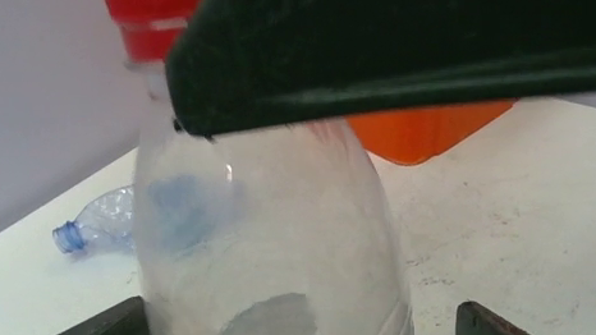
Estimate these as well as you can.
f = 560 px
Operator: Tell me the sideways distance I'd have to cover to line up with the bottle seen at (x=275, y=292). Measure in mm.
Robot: left 3 millimetres
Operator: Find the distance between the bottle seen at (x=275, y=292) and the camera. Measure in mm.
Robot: 97 millimetres
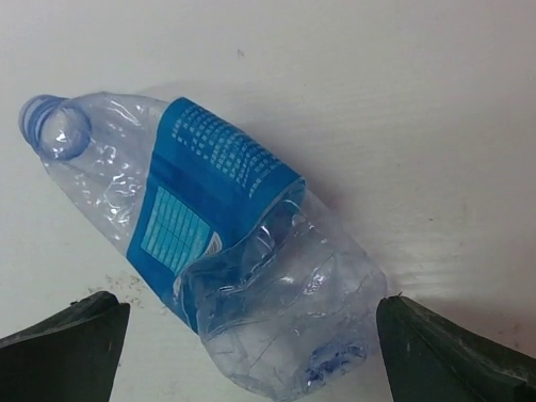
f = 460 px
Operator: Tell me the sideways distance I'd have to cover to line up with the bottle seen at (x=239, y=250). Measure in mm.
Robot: left 5 millimetres
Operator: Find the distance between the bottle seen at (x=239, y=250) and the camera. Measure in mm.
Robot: 174 millimetres
